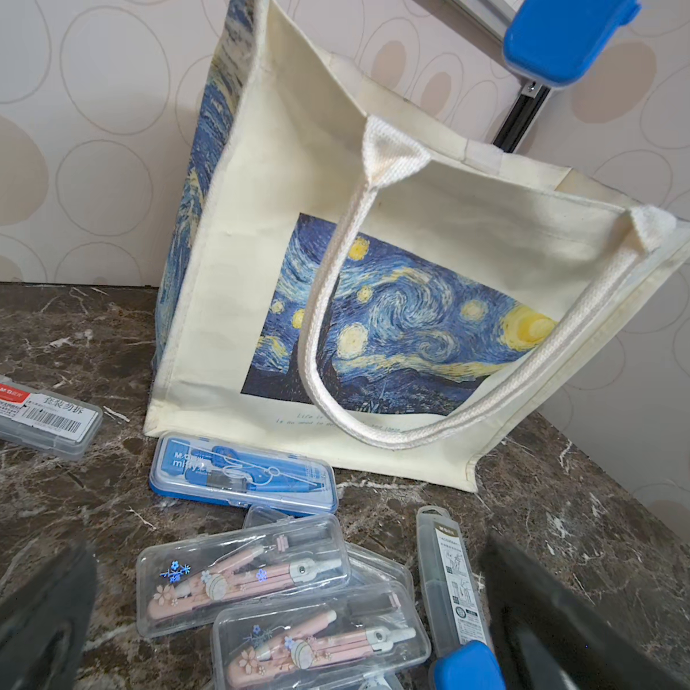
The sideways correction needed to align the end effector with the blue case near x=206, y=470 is six centimetres left.
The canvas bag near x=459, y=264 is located twenty-four centimetres from the end effector's fingertips.
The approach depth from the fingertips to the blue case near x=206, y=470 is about seventeen centimetres.
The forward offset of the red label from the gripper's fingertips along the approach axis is nineteen centimetres.
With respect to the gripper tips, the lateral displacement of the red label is twenty-two centimetres left.
